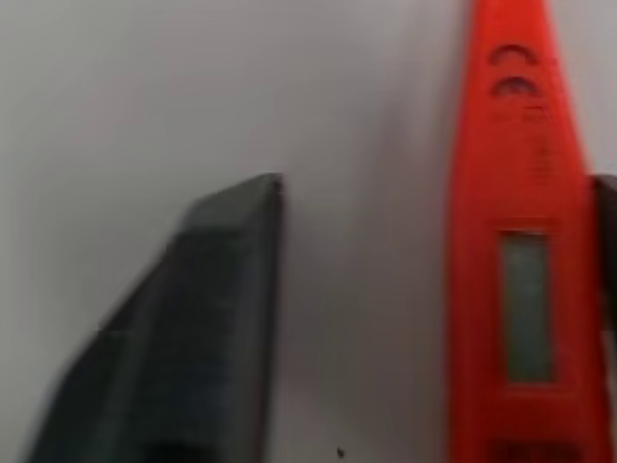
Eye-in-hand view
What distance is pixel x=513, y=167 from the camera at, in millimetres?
99
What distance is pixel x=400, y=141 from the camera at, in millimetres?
102
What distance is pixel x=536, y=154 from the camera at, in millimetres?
99
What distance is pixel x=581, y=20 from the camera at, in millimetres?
105
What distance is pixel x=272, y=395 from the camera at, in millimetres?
93
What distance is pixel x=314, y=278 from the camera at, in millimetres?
98
